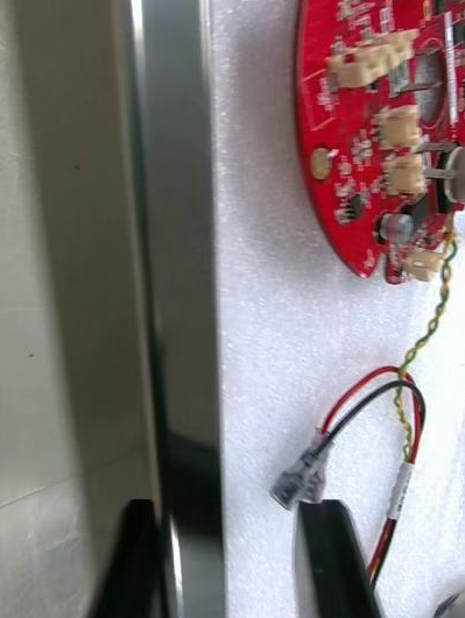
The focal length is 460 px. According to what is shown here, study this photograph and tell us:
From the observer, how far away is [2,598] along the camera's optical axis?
100mm

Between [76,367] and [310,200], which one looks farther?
[310,200]

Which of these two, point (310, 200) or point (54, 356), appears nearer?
point (54, 356)

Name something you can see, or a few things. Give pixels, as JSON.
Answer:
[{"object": "round red circuit board", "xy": [394, 106]}]

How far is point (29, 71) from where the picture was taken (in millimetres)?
75

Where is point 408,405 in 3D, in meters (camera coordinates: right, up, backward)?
(0.082, -0.045, -0.213)

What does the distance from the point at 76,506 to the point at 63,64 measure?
0.09 metres

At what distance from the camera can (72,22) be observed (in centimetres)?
7.7

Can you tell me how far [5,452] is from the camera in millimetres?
91

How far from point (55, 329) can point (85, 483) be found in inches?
1.51

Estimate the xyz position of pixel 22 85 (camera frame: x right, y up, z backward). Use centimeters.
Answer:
(-3.5, 3.7, -7.5)

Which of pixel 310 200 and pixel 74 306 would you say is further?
pixel 310 200

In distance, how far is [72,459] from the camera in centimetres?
10.1

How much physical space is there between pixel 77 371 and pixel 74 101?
0.05m

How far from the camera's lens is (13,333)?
3.38 inches

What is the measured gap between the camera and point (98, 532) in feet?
0.36

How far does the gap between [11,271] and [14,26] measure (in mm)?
41

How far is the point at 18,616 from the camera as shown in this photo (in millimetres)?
104
